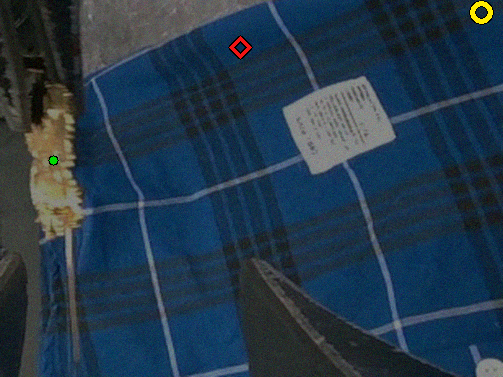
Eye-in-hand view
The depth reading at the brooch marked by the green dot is 14 centimetres.
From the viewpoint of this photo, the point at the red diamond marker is 38 centimetres away.
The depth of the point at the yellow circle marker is 35 centimetres.
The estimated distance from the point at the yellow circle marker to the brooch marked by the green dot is 28 centimetres.
